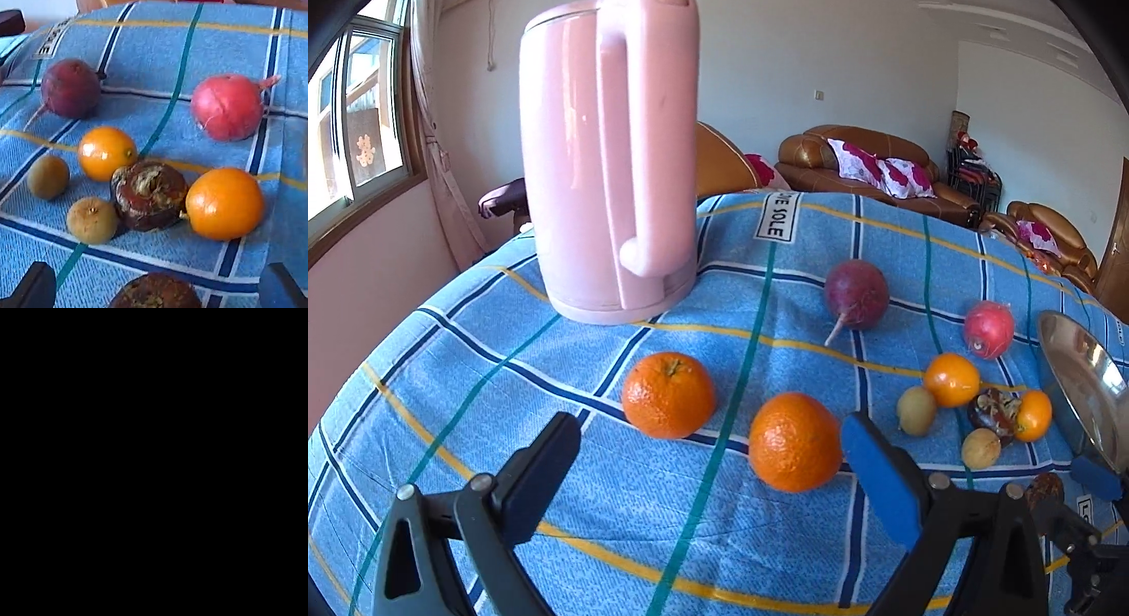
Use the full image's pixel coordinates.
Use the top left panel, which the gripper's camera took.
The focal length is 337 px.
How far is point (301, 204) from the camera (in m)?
0.184
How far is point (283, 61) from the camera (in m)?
0.260
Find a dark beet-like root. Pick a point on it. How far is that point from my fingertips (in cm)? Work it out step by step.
Where the fingertips would meet: pixel (158, 271), depth ≈ 12.9 cm
Dark beet-like root: pixel (71, 88), depth ≈ 25.6 cm
Ahead = object depth − fingertip depth = 25.6 − 12.9 = 12.7 cm
Right of the fingertips ≈ -6.8 cm
Down from the fingertips ≈ -10.8 cm
Total distance = √(ahead² + right² + down²) = √(12.7² + (-6.8)² + (-10.8)²) = 18.0 cm
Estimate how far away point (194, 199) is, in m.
0.165
